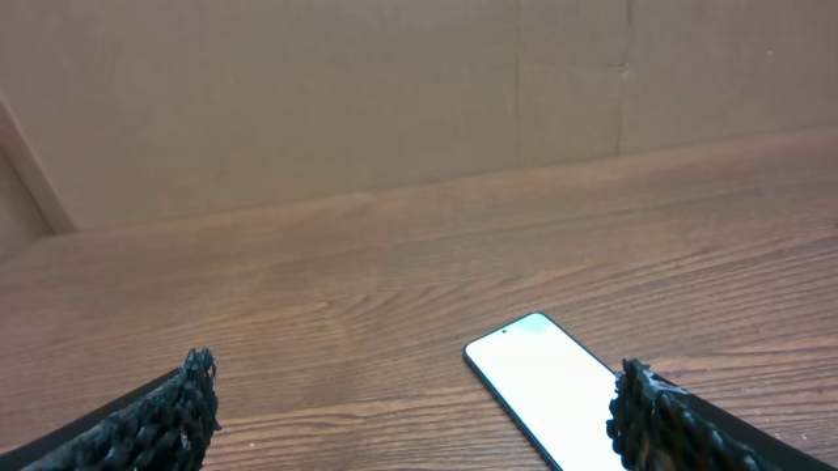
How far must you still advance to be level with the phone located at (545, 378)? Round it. 14 centimeters.
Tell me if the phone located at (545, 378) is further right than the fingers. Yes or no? Yes.
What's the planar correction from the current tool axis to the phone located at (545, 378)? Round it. 8 centimeters right, 14 centimeters down.
